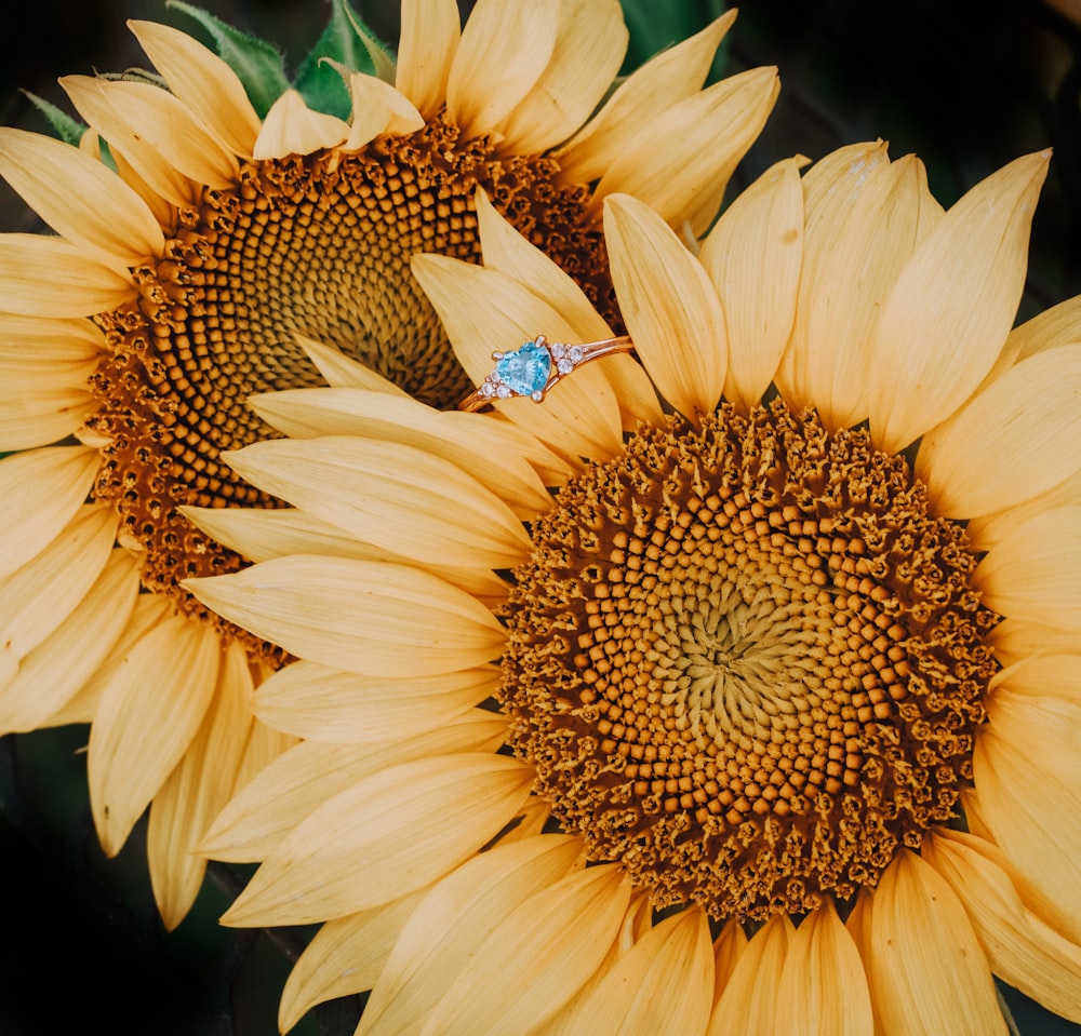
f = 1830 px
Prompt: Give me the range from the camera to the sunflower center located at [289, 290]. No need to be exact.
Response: 21 cm

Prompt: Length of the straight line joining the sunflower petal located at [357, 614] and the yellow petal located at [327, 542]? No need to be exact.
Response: 1 cm

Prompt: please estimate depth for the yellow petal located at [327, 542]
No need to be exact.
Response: 20 cm

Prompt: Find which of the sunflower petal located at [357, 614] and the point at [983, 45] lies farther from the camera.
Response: the point at [983, 45]

